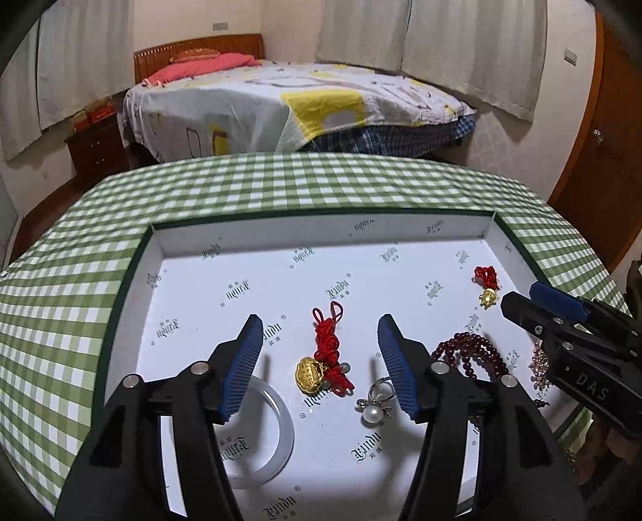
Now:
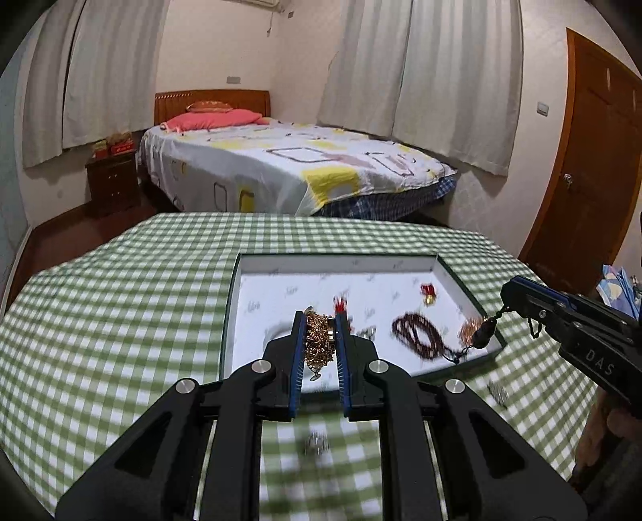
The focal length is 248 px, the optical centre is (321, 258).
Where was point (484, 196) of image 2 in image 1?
[506, 141]
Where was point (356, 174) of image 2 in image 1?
[360, 98]
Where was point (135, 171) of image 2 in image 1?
[119, 134]
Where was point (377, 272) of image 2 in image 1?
[399, 240]
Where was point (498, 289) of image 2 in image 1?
[562, 268]
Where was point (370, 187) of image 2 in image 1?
[380, 116]
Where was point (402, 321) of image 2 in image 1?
[449, 349]
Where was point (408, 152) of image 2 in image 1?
[422, 87]
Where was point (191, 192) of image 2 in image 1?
[168, 144]
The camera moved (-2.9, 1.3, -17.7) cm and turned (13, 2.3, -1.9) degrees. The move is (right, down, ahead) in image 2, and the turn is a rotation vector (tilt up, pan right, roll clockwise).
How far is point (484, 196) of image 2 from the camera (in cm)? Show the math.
Match in image 1: (506, 141)
Lens distortion: too large to triangulate
Estimated depth ≈ 145.9 cm
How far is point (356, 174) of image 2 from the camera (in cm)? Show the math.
Match in image 1: (360, 98)
Lens distortion: too large to triangulate
Estimated depth ≈ 71.1 cm
